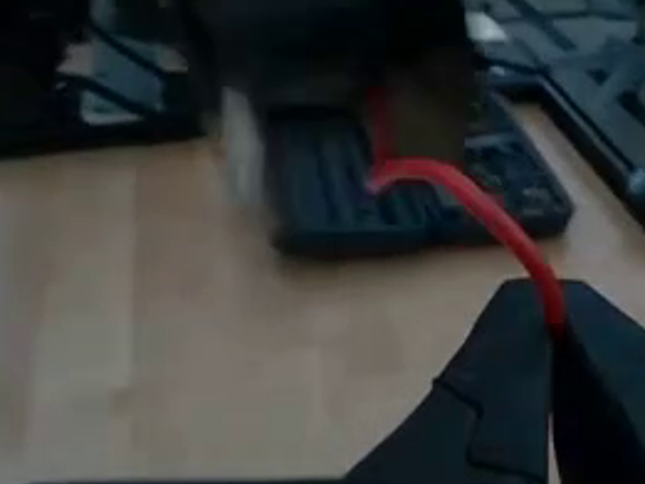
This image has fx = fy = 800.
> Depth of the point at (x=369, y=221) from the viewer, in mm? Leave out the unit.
477
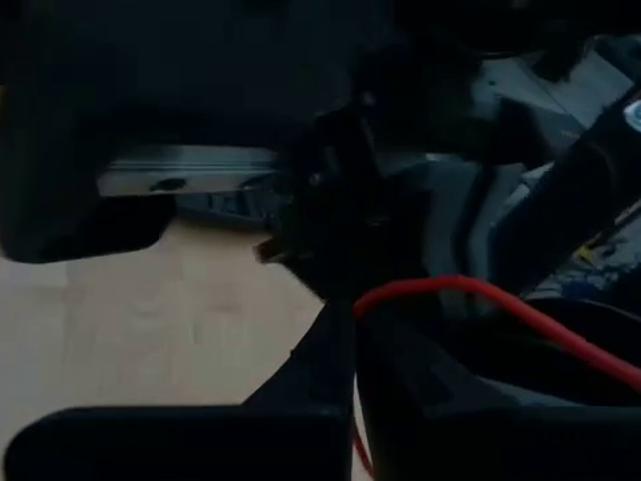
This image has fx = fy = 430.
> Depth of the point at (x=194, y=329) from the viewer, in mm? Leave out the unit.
325
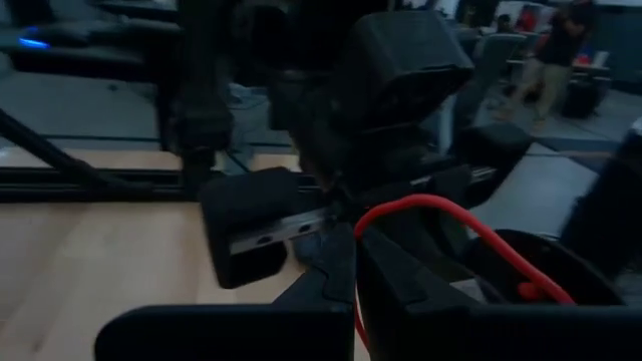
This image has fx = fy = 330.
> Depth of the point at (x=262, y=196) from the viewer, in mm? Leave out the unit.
133
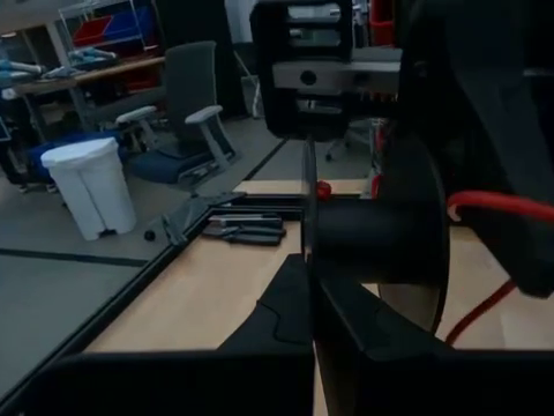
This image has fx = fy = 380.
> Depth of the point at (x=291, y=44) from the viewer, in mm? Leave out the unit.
145
